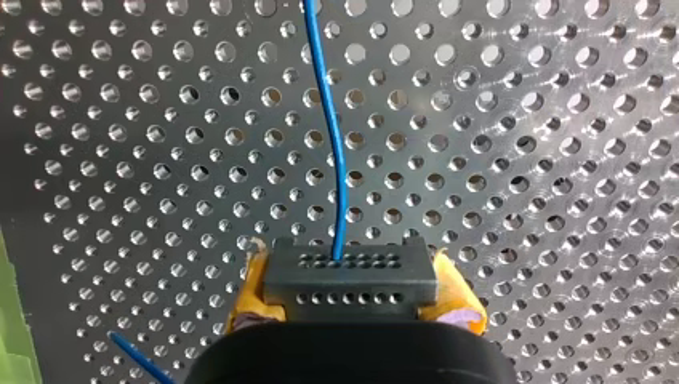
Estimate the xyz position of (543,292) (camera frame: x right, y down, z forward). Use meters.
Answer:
(0.109, 0.047, 0.262)

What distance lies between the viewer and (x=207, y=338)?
30.0cm

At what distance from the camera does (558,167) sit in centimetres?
23.1

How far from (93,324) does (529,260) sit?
26.1 cm

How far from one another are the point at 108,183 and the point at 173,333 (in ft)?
0.33

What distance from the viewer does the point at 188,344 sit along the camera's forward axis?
0.984 feet

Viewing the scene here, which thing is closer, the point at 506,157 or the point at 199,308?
the point at 506,157

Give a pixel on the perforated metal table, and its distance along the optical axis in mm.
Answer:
(562,165), 231 mm

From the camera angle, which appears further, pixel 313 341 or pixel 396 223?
pixel 396 223

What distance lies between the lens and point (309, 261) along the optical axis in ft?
0.40

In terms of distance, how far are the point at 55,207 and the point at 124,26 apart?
0.363 feet

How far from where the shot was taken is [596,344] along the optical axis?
0.27 metres

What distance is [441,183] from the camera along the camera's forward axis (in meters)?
0.24

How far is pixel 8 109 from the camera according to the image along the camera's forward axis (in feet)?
0.81

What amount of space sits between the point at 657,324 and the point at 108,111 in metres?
0.31

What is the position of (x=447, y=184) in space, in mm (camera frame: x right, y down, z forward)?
(53, -10, 240)

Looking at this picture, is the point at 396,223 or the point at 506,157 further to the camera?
the point at 396,223

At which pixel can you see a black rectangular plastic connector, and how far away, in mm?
(349, 277), 114 mm

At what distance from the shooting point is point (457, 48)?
0.21 m
